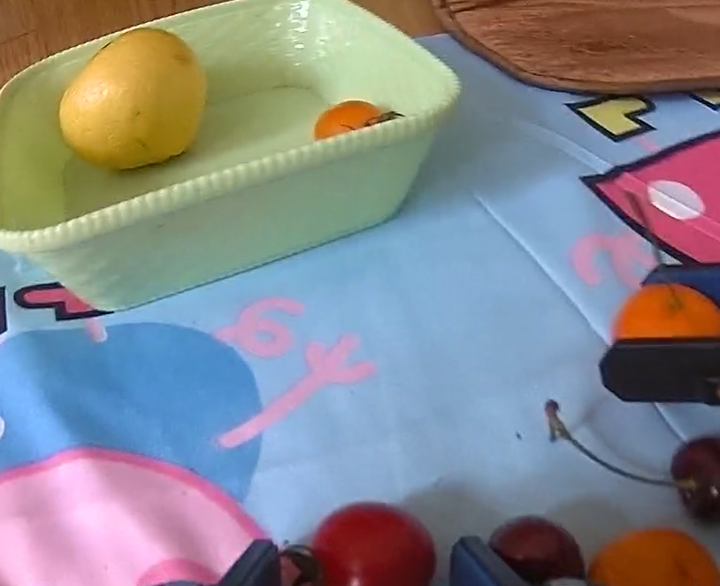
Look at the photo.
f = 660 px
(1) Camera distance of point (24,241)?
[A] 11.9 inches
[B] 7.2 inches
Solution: B
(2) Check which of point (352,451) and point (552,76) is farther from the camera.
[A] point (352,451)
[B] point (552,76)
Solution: B
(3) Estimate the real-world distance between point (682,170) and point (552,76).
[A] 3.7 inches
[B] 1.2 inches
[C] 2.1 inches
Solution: A
